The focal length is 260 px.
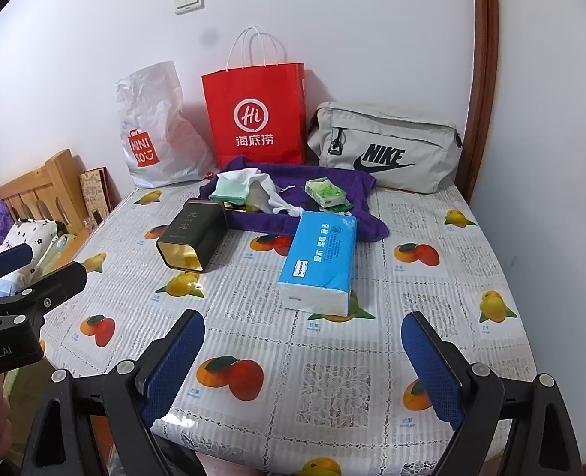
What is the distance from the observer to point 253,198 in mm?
507

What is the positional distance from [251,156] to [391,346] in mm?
541

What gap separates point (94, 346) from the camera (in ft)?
0.970

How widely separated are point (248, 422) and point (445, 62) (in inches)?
34.12

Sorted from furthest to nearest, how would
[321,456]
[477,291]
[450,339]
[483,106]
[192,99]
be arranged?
1. [192,99]
2. [483,106]
3. [477,291]
4. [450,339]
5. [321,456]

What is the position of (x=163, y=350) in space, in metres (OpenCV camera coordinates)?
(-0.046, 0.040, 0.080)

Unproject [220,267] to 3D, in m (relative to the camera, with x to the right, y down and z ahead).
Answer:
(-0.119, 0.049, 0.420)

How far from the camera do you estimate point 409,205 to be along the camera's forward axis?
1.729 ft

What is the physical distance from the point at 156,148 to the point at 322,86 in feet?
1.484

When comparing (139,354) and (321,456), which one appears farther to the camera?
(139,354)

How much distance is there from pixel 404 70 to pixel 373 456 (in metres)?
0.792

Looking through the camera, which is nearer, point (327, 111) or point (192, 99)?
point (327, 111)

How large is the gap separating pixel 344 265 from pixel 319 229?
0.078 meters

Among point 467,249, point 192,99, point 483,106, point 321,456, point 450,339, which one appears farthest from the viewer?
point 192,99

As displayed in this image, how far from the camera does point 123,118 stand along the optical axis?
50.0 centimetres

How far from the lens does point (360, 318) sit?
0.331m

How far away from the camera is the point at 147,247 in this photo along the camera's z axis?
468mm

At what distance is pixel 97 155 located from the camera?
31.30 inches

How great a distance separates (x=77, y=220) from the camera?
841 millimetres

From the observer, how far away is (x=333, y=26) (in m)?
0.506

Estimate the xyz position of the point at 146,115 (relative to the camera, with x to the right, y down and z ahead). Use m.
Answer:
(-0.347, -0.289, 0.504)

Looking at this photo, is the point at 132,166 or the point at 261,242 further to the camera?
the point at 132,166

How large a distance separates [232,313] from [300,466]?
0.719 feet
